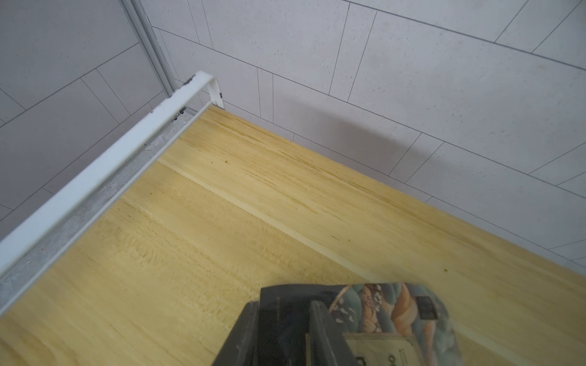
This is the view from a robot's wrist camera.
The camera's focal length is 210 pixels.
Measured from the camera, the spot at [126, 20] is 18.3 inches away.
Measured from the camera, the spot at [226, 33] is 15.5 inches away.
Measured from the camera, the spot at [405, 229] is 4.7 inches away.
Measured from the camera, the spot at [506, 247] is 4.6 inches away.
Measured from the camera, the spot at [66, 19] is 15.3 inches away.
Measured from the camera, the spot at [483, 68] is 9.8 inches away.
